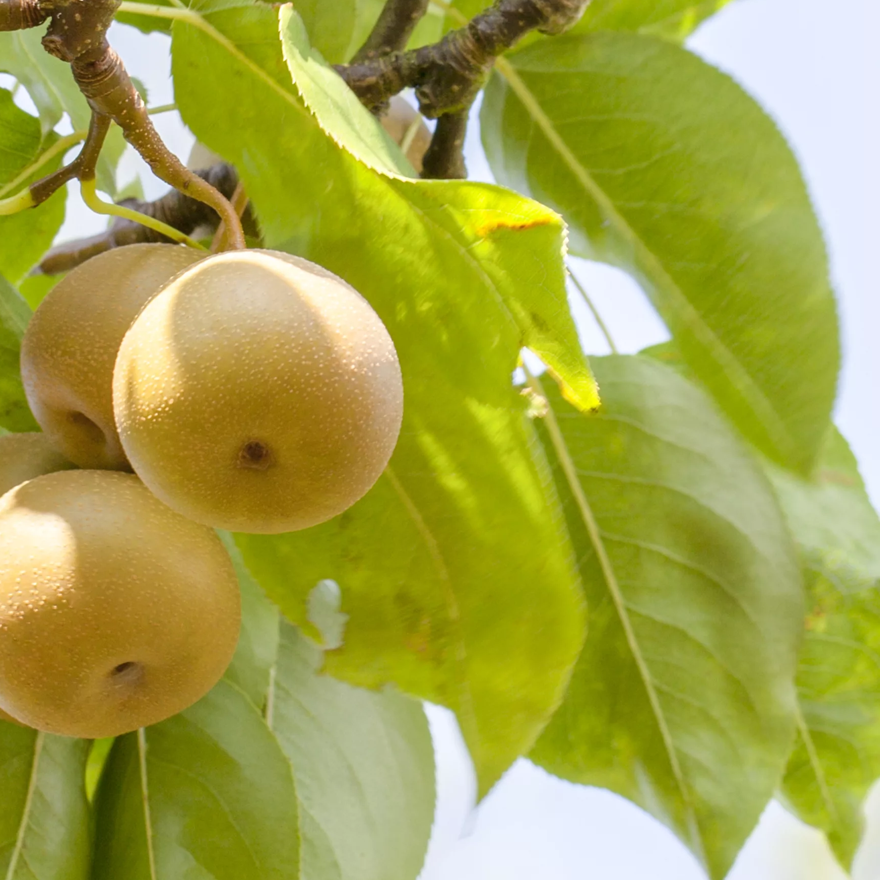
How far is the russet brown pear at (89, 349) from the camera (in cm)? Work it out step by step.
Edge pixels: (160, 244), (80, 466)
Real span ≈ 5.3 cm
Span in the image = sqrt((160 - 80)^2 + (466 - 244)^2) = 236 px
Focal length ≈ 7580 px
Depth = focal length * real span / span in the image = 7580 * 5.3 / 236 = 170.2 cm
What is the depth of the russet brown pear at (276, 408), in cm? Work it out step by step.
Edge pixels: (113, 391), (403, 391)
Real span ≈ 6.2 cm
Span in the image = 403 - 113 = 290 px
Depth = focal length * real span / span in the image = 7580 * 6.2 / 290 = 162.1 cm
